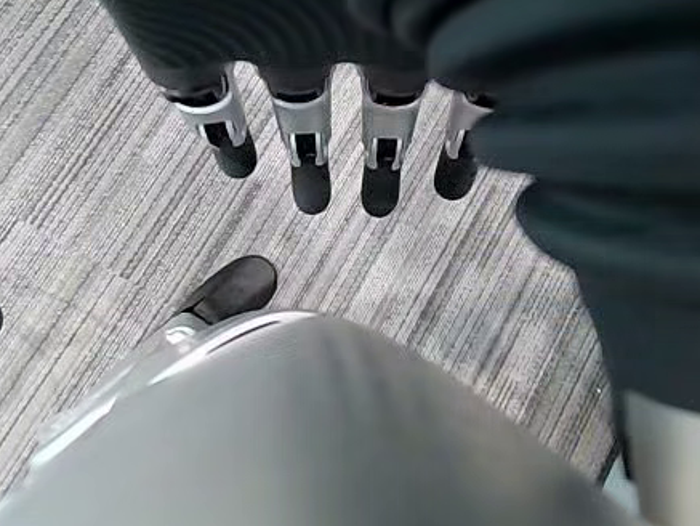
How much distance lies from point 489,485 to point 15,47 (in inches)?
26.22

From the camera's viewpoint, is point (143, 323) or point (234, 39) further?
point (143, 323)

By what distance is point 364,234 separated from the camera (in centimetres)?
58.2

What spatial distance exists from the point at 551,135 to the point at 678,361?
3.8cm

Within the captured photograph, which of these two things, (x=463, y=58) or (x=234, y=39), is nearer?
(x=463, y=58)

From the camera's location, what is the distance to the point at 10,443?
0.537 meters

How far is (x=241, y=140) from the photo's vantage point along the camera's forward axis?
0.165m

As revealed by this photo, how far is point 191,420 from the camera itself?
6.00 inches

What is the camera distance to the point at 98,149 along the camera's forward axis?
1.836 feet

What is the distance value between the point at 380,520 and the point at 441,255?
1.640ft

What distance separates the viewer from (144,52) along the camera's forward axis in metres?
0.099

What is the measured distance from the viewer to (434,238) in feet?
1.945

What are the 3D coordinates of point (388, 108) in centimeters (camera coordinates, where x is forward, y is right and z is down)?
(13.6, 1.1, -4.2)

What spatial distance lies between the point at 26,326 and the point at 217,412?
497 mm

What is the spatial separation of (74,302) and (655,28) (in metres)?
0.603

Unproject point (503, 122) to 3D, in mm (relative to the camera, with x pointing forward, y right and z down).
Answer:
(72, 22, -20)

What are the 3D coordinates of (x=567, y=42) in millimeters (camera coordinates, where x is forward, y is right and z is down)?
(57, 25, -25)

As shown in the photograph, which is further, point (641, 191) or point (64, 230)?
point (64, 230)

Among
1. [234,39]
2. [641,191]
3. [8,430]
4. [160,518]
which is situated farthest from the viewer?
[8,430]

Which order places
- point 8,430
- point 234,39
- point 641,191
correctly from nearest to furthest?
point 641,191 → point 234,39 → point 8,430

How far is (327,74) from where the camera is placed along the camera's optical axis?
134 mm

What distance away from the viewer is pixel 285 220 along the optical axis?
57.4 centimetres

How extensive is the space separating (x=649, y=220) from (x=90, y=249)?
586 millimetres
